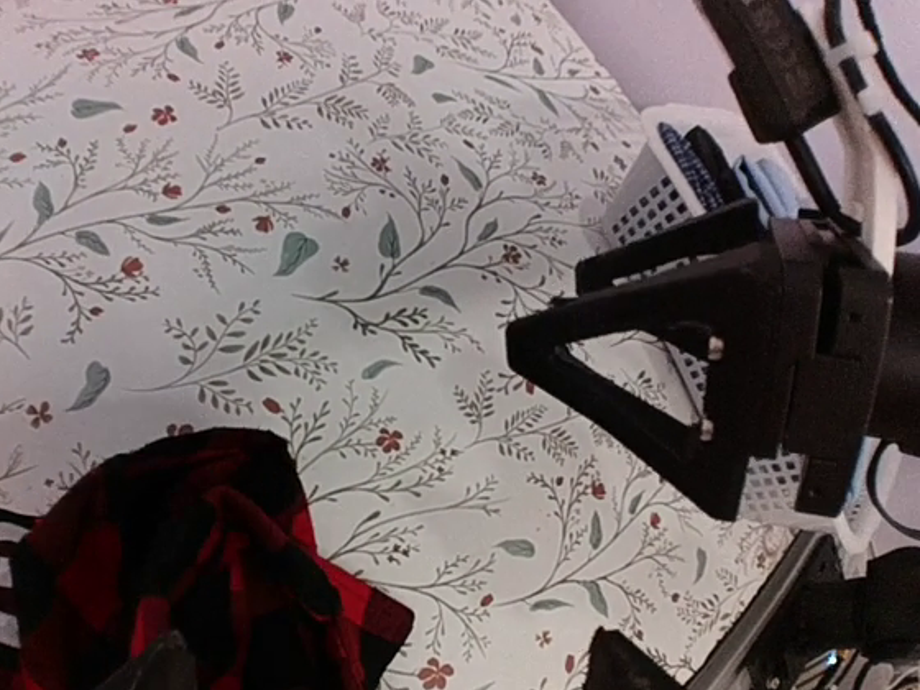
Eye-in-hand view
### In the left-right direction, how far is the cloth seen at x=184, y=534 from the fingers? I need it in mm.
Left by 78 millimeters.

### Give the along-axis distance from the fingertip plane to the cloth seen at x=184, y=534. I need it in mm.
91 millimeters.

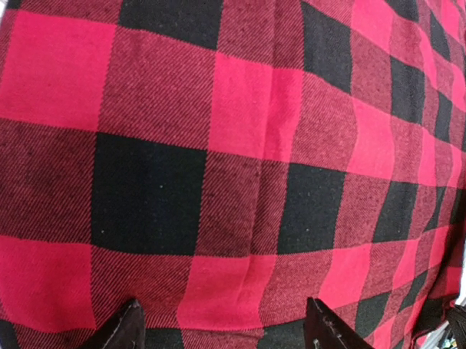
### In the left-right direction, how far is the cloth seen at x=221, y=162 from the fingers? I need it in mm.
Left by 1 millimeter.

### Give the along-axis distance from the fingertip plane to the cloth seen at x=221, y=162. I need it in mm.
28 millimeters.

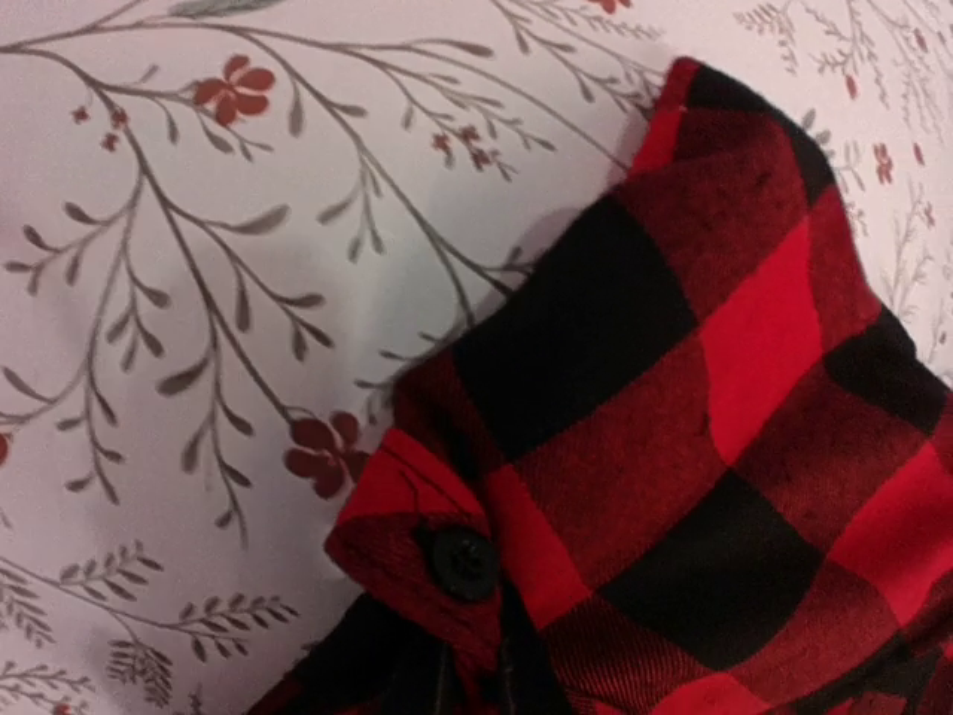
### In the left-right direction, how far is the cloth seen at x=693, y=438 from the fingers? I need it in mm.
Right by 46 millimeters.

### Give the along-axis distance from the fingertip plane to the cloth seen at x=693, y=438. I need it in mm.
20 millimeters.

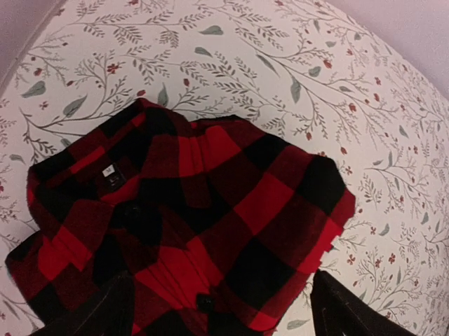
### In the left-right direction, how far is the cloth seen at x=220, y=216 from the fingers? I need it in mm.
Left by 2 millimeters.

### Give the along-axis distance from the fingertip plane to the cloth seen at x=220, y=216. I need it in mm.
82 millimeters.

